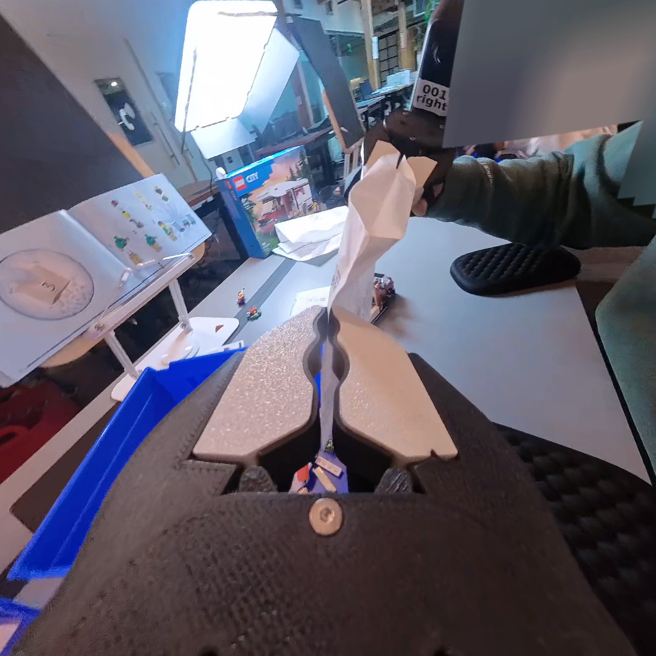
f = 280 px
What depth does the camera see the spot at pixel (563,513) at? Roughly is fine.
Its depth is about 22 cm.

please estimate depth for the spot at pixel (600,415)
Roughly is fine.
28 cm, roughly.

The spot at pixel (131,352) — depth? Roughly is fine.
Estimated at 167 cm.

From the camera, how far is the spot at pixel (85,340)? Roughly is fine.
It's 36 cm away.

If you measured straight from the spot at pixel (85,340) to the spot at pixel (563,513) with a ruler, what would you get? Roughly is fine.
Estimated: 54 cm.

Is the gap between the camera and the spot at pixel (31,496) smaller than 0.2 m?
no

